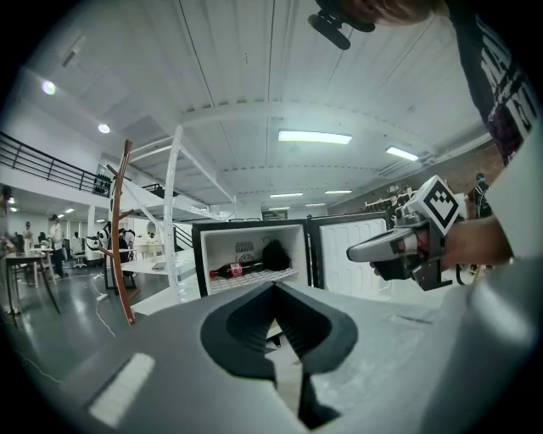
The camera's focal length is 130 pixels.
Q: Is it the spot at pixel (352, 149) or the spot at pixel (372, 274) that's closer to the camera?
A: spot at pixel (372, 274)
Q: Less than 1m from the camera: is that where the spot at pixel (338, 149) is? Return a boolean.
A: False
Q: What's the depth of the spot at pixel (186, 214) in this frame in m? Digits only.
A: 1.05
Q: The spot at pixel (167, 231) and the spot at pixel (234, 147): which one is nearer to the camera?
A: spot at pixel (167, 231)
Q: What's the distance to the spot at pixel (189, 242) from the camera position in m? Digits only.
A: 4.27
